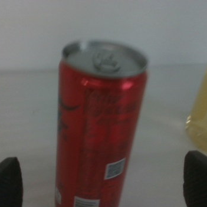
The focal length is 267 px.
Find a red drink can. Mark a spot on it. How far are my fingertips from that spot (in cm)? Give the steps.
Where the fingertips would meet: pixel (103, 175), depth: about 11.9 cm
Red drink can: pixel (101, 124), depth: about 16.7 cm
Forward = object depth - fingertip depth = 16.7 - 11.9 = 4.8 cm
Right of the fingertips: about 0.0 cm
Down from the fingertips: about -1.9 cm
Total distance = sqrt(forward^2 + right^2 + down^2) = sqrt(4.8^2 + 0.0^2 + (-1.9)^2) = 5.2 cm
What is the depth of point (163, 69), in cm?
55.1
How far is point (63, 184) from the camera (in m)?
0.206
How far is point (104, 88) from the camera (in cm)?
15.6
